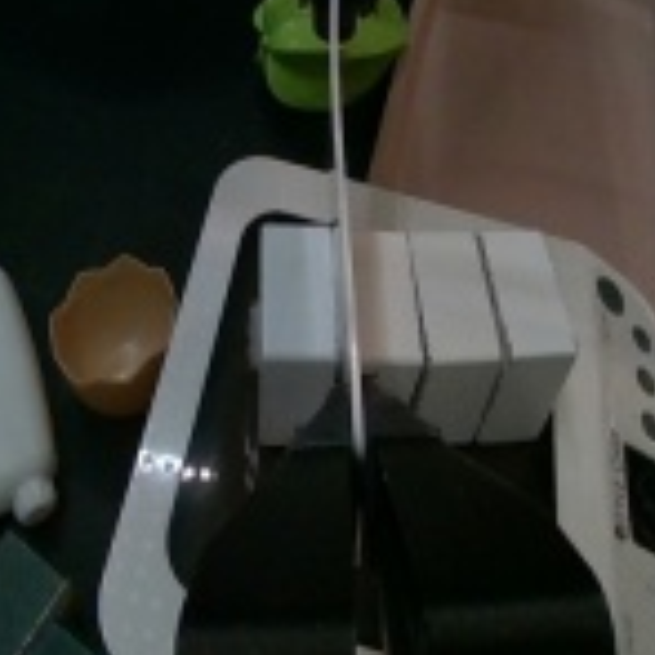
Which of the two, the roll at 416,340 or the board at 634,501, is further from the camera?
=> The farther one is the board.
please estimate depth for pixel 233,37
I need it in centimeters.
=> The camera is 38 cm from pixel 233,37.
Which is at a greater distance from the camera, pixel 180,211 or pixel 634,100?
=> Farther: pixel 634,100
Need to know the nearer one: pixel 474,149 or pixel 452,278.
=> Pixel 452,278 is the nearer one.
Which is farther away in this picture, pixel 126,113 or pixel 189,327?
=> Pixel 126,113 is more distant.
Using depth, how far is the roll at 416,340 from the board at 634,501? I need it in centimeters.
=> It's about 10 cm.
